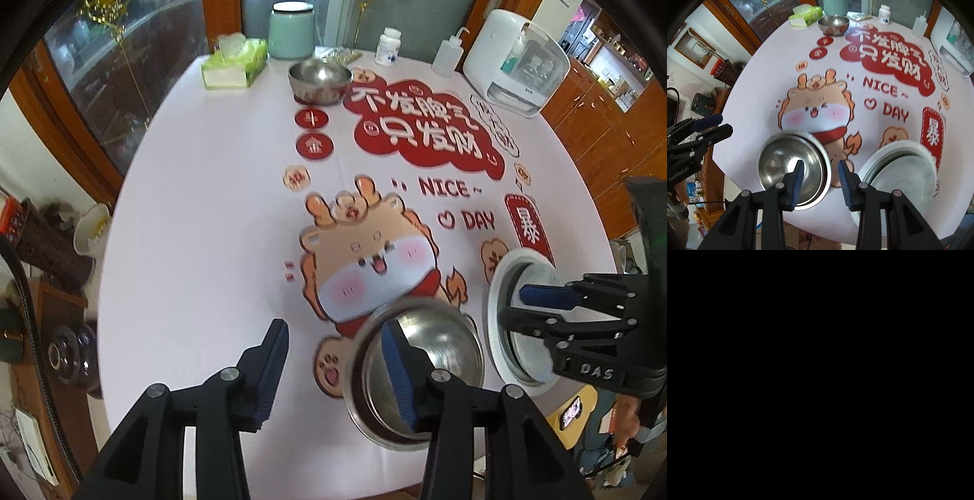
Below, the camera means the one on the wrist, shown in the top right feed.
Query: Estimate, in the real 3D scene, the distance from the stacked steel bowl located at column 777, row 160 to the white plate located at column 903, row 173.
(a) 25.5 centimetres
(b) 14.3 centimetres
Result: (a)
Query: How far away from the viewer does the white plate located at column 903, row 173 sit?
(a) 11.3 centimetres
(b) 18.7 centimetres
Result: (b)
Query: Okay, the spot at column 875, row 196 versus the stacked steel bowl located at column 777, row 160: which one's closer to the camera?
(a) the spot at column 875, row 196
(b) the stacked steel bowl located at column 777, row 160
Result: (a)
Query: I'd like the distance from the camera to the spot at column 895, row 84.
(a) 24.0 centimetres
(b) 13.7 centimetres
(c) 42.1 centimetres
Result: (a)
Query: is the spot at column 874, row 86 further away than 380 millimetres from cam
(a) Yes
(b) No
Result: (b)
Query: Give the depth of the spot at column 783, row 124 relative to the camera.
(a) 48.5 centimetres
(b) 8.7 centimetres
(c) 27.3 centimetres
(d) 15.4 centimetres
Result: (c)
